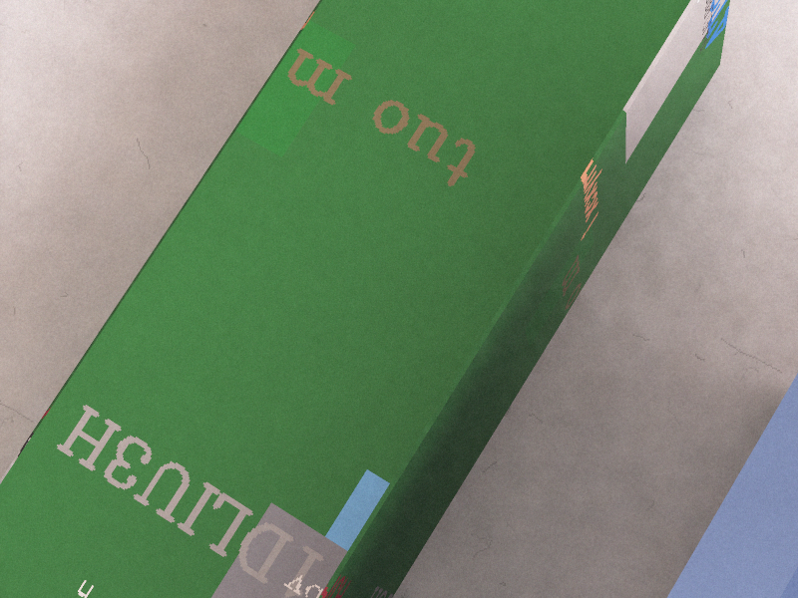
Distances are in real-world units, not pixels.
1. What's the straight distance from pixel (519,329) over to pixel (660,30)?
around 6.6 cm
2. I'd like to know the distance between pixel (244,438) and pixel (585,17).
around 10.5 cm
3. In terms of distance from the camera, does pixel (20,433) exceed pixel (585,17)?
yes
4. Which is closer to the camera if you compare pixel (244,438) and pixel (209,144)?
pixel (244,438)
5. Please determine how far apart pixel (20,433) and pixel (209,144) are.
around 8.4 cm
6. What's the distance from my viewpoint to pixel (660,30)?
around 30.0 cm
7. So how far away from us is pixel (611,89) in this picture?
around 29.8 cm
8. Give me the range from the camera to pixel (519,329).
around 31.5 cm
